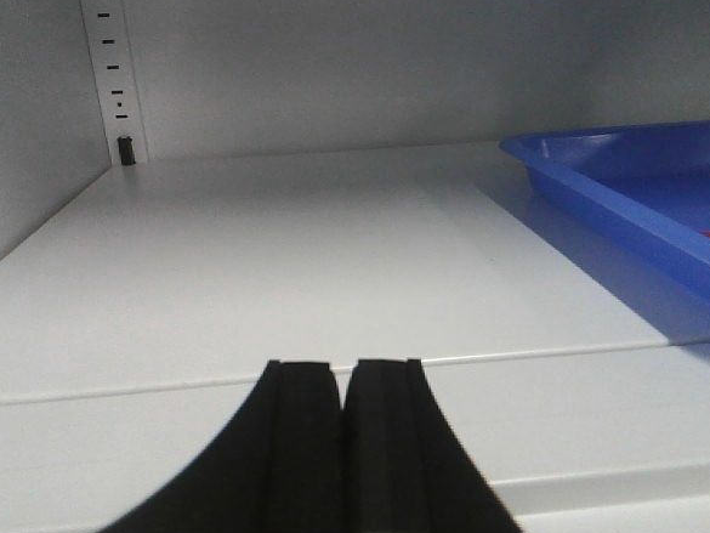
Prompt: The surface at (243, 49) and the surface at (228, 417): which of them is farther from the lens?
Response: the surface at (243, 49)

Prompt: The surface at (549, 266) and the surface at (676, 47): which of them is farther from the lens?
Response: the surface at (676, 47)

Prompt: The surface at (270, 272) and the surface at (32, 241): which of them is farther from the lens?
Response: the surface at (32, 241)

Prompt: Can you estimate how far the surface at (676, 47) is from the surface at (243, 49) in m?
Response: around 0.380 metres

